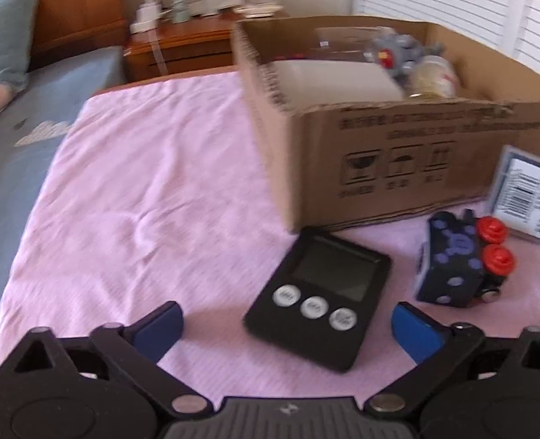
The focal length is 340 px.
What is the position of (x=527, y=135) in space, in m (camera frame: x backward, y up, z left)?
(-0.167, 0.056, -0.167)

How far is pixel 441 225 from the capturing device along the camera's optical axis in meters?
0.156

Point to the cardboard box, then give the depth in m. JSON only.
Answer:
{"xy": [405, 157], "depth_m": 0.162}

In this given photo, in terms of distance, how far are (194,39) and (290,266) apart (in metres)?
0.792

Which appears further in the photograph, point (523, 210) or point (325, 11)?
point (325, 11)

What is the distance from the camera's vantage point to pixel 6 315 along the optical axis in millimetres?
151

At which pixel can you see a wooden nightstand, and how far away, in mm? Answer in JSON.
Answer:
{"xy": [184, 40], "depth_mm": 753}

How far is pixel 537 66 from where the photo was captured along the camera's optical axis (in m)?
0.439

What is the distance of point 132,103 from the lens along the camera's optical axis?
0.327m

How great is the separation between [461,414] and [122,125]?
329 millimetres

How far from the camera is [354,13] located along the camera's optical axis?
1134 mm

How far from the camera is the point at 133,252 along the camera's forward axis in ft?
0.604

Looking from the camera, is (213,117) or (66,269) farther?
(213,117)

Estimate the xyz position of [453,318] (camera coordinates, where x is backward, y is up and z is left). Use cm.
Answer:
(-14.6, -5.0, -9.2)

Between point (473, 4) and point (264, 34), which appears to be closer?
point (264, 34)

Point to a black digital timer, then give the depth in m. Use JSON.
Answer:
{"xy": [320, 293], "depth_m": 0.154}

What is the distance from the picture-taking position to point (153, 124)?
28.8cm

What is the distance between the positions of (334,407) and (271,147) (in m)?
0.145

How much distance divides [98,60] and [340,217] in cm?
84.9

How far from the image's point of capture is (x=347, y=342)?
136 mm
